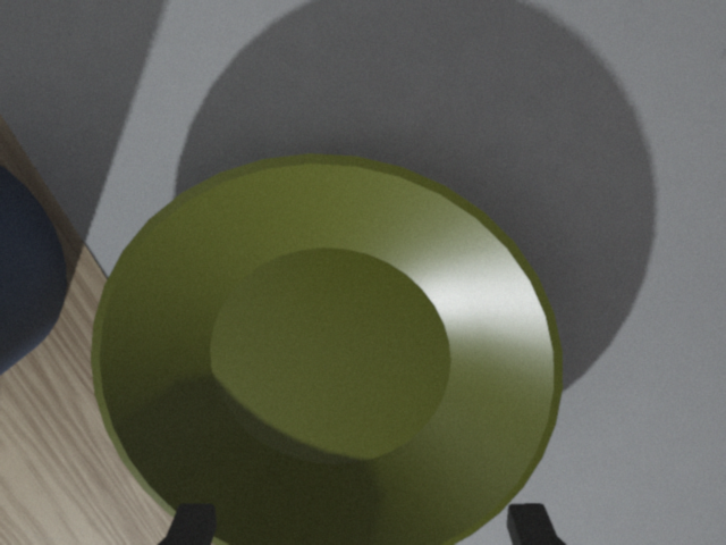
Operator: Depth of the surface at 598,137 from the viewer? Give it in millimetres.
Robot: 188 millimetres
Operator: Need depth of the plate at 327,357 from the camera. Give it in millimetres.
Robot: 212 millimetres
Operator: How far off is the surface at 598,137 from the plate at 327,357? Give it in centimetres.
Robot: 11.9 centimetres
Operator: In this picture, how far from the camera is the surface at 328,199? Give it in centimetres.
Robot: 18.2 centimetres
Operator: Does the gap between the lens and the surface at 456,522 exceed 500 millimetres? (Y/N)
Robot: N
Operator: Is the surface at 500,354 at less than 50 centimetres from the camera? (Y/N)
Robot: Y
